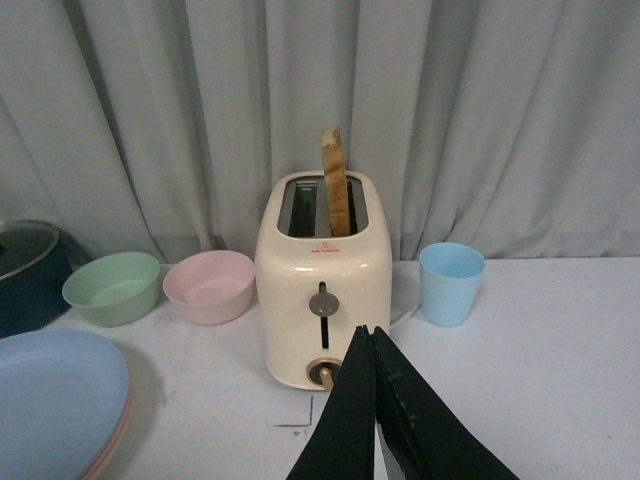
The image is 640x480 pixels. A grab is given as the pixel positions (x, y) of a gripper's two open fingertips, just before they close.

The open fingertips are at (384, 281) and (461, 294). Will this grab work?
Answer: No

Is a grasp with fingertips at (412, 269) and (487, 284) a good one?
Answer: Yes

